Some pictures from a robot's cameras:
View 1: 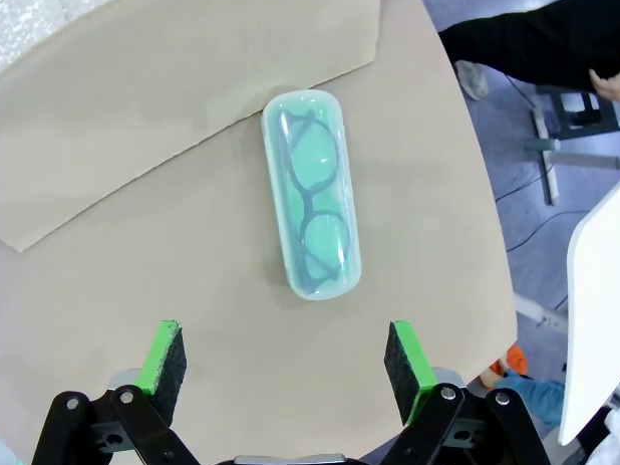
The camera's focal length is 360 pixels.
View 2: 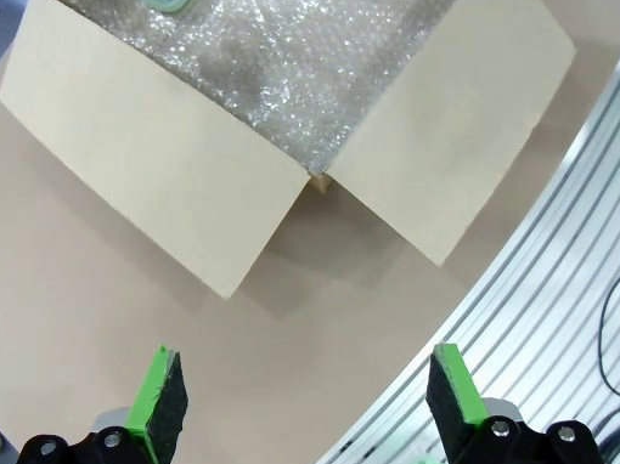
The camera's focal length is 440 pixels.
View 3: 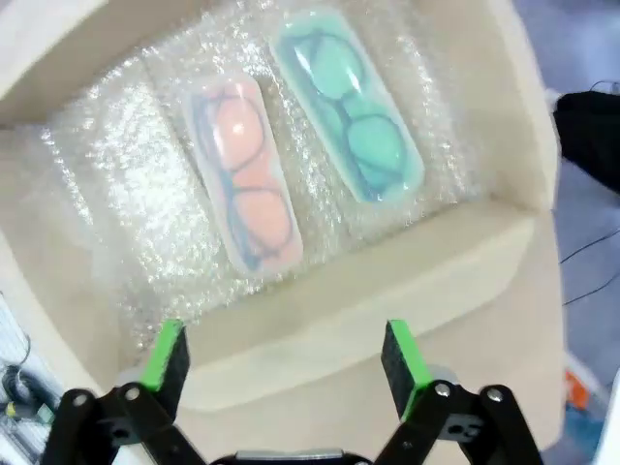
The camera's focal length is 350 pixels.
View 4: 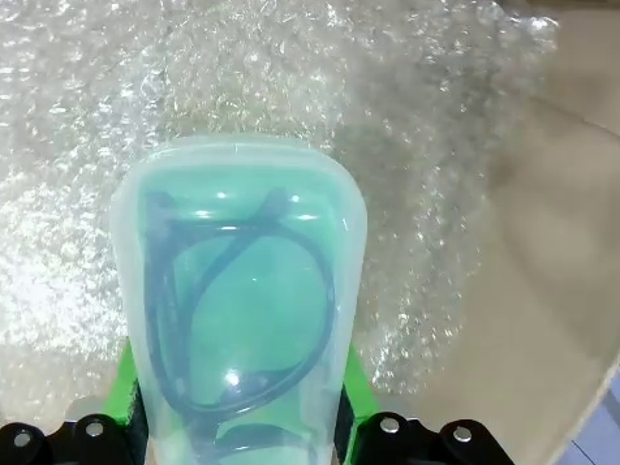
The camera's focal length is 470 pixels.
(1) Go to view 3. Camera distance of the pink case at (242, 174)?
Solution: That's 27.9 centimeters.
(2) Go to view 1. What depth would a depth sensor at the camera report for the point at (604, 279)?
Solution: The camera is 49.6 centimeters from the point at (604, 279).
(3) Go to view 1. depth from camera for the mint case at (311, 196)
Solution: It's roughly 26.8 centimeters from the lens.
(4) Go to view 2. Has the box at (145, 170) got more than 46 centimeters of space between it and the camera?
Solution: nope
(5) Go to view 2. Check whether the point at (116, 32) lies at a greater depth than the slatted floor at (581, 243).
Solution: nope
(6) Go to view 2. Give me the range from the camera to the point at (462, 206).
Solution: That's 32.7 centimeters.
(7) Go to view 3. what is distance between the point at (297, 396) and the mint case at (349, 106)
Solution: I'd say 29.4 centimeters.
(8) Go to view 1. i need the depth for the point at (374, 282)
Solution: Depth: 32.7 centimeters.
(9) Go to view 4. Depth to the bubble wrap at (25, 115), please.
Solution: Looks like 14.6 centimeters.
